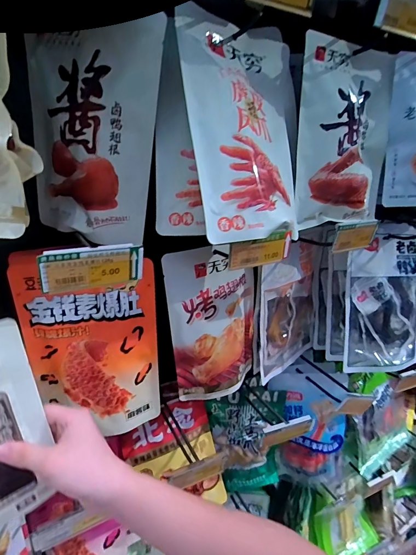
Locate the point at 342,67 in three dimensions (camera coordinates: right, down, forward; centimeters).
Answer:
(18.7, -29.2, 45.2)

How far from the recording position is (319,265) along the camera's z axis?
0.660 meters

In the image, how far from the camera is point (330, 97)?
1.476 feet

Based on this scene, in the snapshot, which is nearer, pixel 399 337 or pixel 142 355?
pixel 142 355

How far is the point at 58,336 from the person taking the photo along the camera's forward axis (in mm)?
415

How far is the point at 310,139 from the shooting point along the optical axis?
17.79 inches

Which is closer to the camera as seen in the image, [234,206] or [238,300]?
[234,206]

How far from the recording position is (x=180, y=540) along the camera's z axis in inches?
11.91

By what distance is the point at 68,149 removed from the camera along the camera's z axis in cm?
39.5

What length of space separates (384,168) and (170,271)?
0.384m

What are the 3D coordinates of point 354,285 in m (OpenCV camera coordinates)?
(0.270, 0.016, 0.598)

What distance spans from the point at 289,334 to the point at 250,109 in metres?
0.398

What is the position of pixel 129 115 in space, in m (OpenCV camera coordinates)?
(-0.088, -0.182, 0.365)

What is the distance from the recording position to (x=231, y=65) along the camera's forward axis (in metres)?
0.371

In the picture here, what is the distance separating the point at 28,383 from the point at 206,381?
0.872 feet

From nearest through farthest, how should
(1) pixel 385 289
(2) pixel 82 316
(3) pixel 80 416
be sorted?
(3) pixel 80 416 → (2) pixel 82 316 → (1) pixel 385 289

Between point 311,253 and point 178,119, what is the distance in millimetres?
378

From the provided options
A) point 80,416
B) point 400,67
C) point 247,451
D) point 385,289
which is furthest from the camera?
point 247,451

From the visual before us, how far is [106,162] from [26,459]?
0.320 metres

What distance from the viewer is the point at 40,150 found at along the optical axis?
1.393 ft

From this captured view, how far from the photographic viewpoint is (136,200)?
0.401 metres

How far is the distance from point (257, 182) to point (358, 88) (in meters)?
0.249
